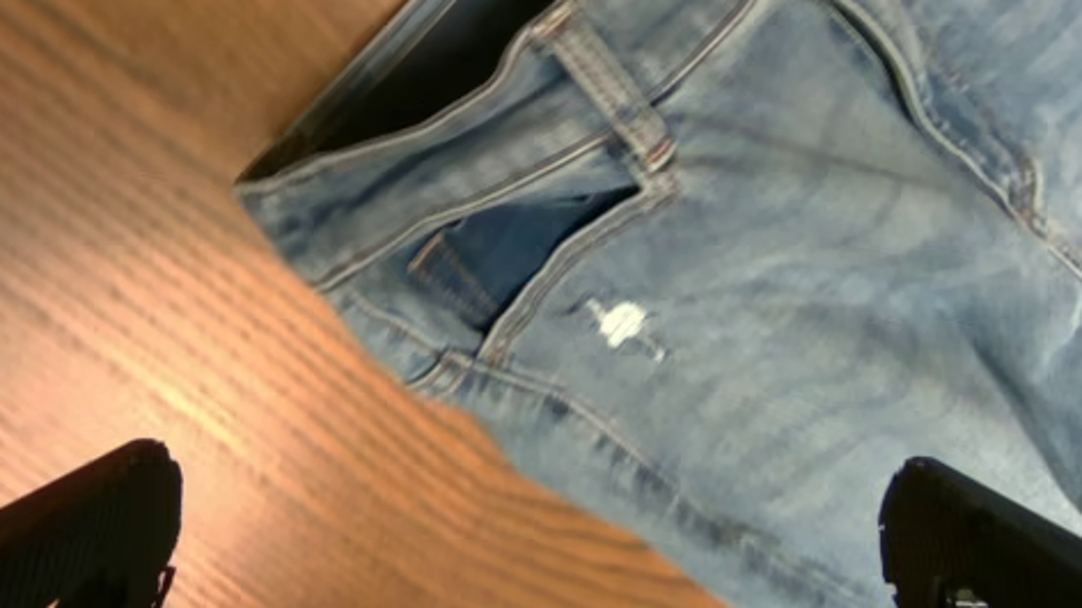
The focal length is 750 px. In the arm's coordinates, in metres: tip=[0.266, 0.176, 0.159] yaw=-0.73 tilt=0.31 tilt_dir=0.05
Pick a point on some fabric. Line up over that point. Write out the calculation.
Fabric: at (766, 193)
Where the gripper would land: (423, 202)
Offset right in the picture: about 0.128 m
Offset up in the picture: about -0.001 m
Picture right, in the arm's axes = (cos(yaw), sin(yaw)) = (cos(-0.73), sin(-0.73)) = (0.745, -0.667)
Picture up, in the arm's axes = (-sin(yaw), cos(yaw)) = (0.667, 0.745)
Move = offset right * picture right + offset up * picture up = 0.128 * (0.745, -0.667) + (-0.001) * (0.667, 0.745) = (0.095, -0.086) m
New position = tip + move = (0.266, 0.176) + (0.095, -0.086) = (0.361, 0.090) m
Distance to move = sqrt(0.095^2 + (-0.086)^2) = 0.128 m
Lined up already (within 0.02 m)? 0.128 >= 0.02, so no
